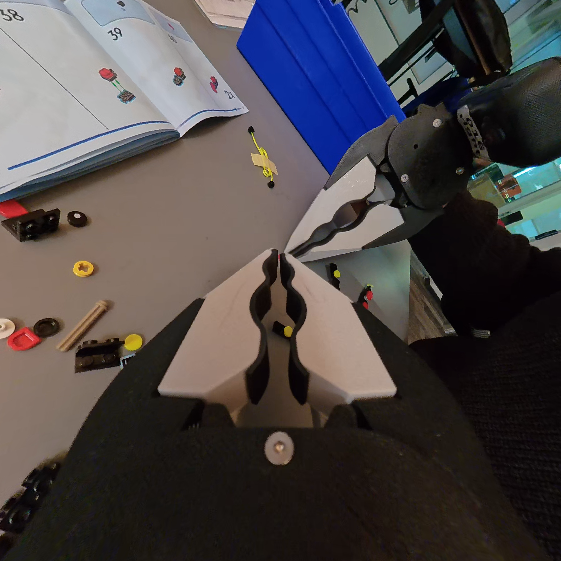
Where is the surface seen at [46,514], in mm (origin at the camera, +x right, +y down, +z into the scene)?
(-41, 41, 44)

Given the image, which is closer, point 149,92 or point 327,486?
point 327,486

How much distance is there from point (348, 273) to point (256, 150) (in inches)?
6.94

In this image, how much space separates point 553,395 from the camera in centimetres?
16.8

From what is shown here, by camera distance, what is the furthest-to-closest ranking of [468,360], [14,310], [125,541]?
1. [468,360]
2. [14,310]
3. [125,541]

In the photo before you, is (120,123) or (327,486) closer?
(327,486)

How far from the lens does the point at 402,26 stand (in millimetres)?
4327

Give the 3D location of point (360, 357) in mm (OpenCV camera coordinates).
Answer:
(24, 23, 74)

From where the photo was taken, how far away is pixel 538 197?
298.2 centimetres

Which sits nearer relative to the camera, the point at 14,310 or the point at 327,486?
the point at 327,486

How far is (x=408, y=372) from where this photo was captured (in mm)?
69

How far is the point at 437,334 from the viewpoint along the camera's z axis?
2.676 m

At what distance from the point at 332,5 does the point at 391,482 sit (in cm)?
59.6

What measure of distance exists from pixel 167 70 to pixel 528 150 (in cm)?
24.2

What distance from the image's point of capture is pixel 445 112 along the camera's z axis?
7.08 inches

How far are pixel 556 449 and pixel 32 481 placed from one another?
266 millimetres

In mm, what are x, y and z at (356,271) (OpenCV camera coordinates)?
(101, -12, 326)

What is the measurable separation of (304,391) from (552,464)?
0.191 metres

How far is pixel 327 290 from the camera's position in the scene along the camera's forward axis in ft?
0.335

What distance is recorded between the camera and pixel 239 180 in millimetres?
231

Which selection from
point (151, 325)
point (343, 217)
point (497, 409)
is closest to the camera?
point (151, 325)

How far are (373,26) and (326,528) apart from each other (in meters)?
6.618

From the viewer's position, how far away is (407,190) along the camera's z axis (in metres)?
0.195
